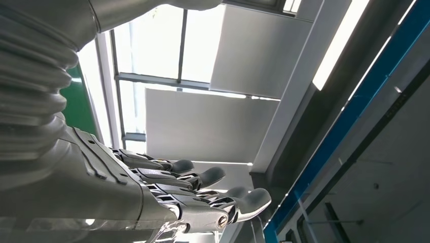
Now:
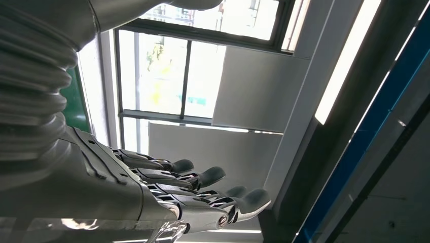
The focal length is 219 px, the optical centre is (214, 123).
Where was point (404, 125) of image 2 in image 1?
[400, 91]
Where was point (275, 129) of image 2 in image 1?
[272, 95]
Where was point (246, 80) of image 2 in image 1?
[245, 43]
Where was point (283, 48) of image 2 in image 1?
[285, 9]
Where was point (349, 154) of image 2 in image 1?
[343, 120]
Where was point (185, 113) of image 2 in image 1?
[183, 77]
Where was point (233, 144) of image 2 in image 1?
[229, 109]
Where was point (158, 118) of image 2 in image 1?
[155, 81]
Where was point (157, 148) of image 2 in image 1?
[154, 116]
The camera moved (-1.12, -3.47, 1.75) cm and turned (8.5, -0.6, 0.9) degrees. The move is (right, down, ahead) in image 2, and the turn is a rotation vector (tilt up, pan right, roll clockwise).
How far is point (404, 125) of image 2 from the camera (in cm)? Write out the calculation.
Same point in image 1: (400, 91)
Lens distortion: small
With the camera's turn undone = (400, 91) rotated by (-8.5, 0.6, -0.9) degrees = (402, 121)
Parallax in y = 121 − 125 = -4 px, too small to triangulate
Estimated depth ≈ 171.7 cm
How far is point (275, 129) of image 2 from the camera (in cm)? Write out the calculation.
Same point in image 1: (272, 95)
Lens distortion: small
With the camera's turn undone = (272, 95) rotated by (-8.5, 0.6, -0.9) degrees = (274, 127)
Parallax in y = 127 − 129 = -2 px, too small to triangulate
Estimated depth ≈ 324.5 cm
